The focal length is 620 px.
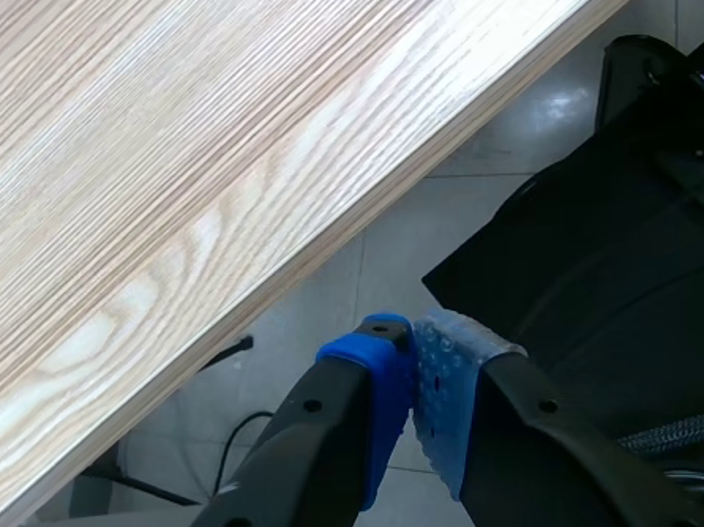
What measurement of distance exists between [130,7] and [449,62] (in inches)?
5.49

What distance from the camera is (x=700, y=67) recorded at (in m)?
0.39

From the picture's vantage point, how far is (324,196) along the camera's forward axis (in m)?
0.20

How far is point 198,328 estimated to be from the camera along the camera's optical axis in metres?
0.20

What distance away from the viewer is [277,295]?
20.8cm

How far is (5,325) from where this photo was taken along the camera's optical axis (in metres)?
0.24

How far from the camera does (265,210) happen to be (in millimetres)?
208

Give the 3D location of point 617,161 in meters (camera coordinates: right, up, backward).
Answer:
(0.168, 0.064, -0.394)

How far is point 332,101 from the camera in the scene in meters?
0.21

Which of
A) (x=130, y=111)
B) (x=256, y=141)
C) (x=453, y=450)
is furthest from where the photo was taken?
(x=130, y=111)

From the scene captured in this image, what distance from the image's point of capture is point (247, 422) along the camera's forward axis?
3.208 ft

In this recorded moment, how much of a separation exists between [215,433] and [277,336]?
0.615ft

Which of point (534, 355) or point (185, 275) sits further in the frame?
point (534, 355)

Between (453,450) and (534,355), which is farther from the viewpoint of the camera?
(534,355)

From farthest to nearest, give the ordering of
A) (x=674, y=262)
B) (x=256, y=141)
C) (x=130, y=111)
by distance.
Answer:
(x=674, y=262) → (x=130, y=111) → (x=256, y=141)

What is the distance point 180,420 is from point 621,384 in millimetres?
824

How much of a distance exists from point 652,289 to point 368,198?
0.796 feet

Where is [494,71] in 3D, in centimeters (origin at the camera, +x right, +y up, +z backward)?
(4.3, 5.8, -19.1)

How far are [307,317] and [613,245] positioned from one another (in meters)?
0.66

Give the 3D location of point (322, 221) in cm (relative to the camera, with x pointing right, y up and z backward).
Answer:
(-0.9, 1.3, -19.9)

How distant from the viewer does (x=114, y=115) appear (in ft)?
0.81

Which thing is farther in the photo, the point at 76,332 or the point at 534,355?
the point at 534,355

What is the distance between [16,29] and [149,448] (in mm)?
877
